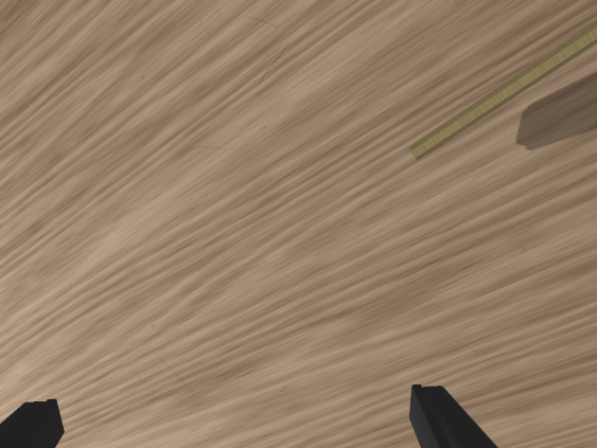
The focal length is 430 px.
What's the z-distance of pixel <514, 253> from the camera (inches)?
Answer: about 6.2in
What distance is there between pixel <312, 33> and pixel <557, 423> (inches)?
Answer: about 6.9in
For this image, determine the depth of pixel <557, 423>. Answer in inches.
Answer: about 6.7in
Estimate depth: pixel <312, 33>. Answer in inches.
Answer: about 6.0in
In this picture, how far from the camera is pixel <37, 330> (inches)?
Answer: about 8.5in
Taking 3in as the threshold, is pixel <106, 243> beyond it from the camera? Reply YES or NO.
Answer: YES
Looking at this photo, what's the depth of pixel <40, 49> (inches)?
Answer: about 6.9in
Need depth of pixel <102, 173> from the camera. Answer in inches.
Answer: about 7.3in
